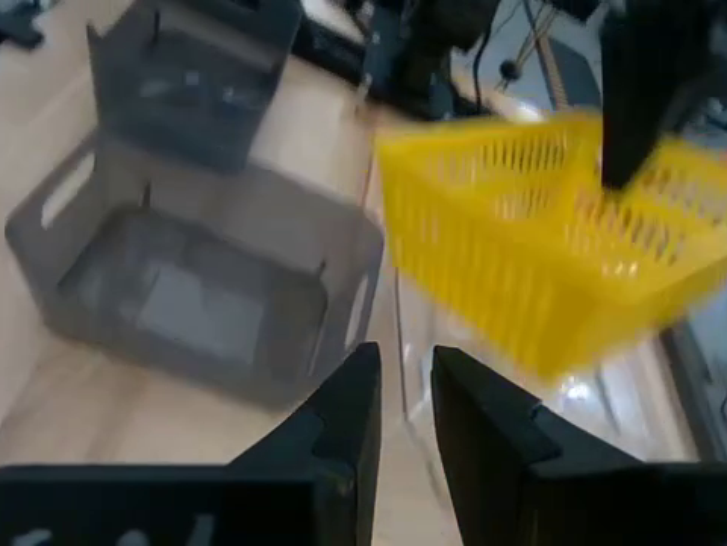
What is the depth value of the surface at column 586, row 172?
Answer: approx. 10.6 inches
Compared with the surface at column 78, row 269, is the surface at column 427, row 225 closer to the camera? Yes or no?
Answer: yes
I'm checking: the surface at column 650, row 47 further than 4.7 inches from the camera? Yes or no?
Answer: yes
